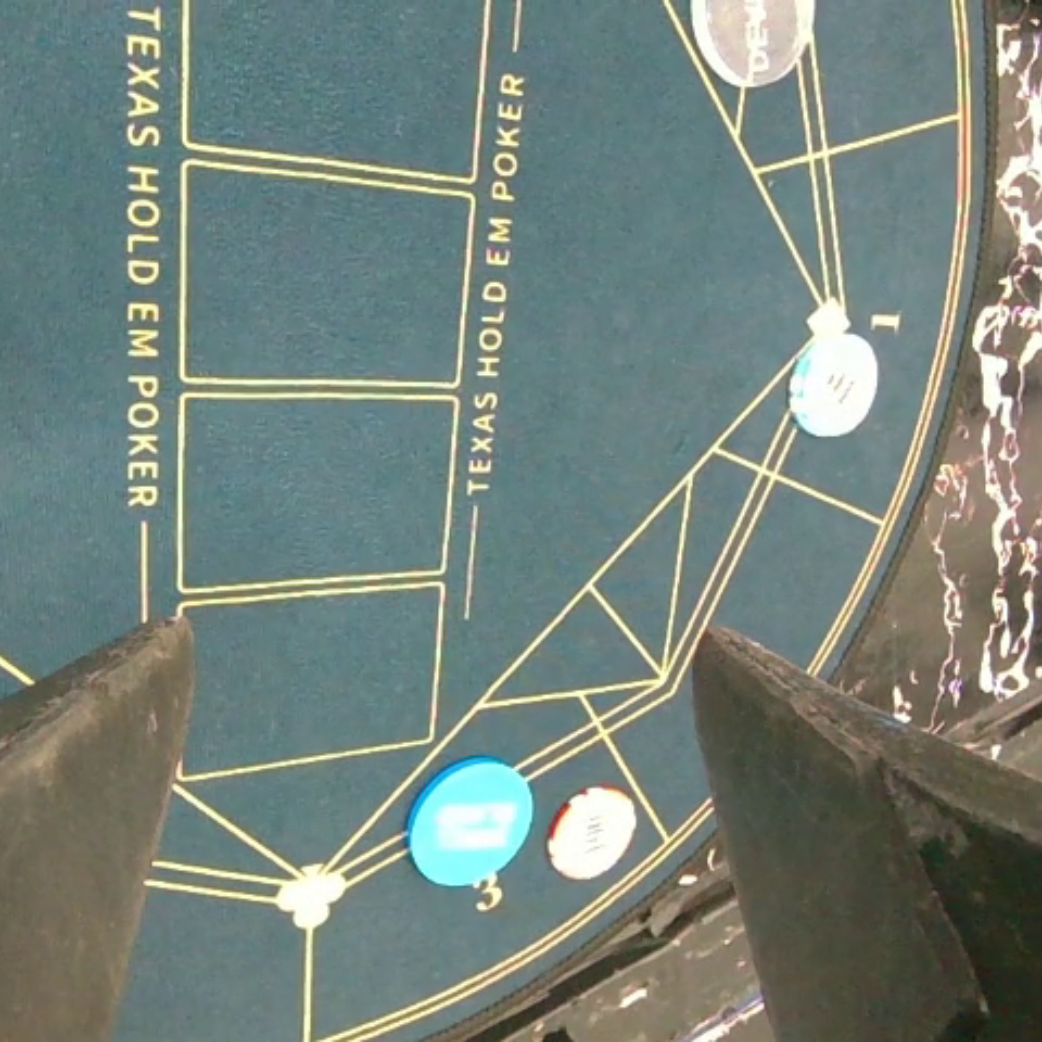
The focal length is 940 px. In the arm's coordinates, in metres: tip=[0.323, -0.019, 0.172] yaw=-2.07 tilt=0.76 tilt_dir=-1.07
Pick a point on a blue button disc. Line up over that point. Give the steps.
Blue button disc: at (472, 812)
Going straight down, the gripper lands at: (215, 475)
Offset right in the picture ≈ 0.085 m
Offset up in the picture ≈ -0.133 m
Picture right, in the arm's axes = (cos(yaw), sin(yaw)) = (cos(-2.07), sin(-2.07)) = (-0.479, -0.878)
Picture up, in the arm's axes = (-sin(yaw), cos(yaw)) = (0.878, -0.479)
Move = offset right · picture right + offset up · picture up = 0.085 · (-0.479, -0.878) + (-0.133) · (0.878, -0.479) = (-0.157, -0.011) m
Goal = tip + move = (0.323, -0.019) + (-0.157, -0.011) = (0.166, -0.030) m
Distance to move = √((-0.157)² + (-0.011)²) = 0.157 m
Lined up already (within 0.02 m)? 0.157 ≥ 0.02, so no
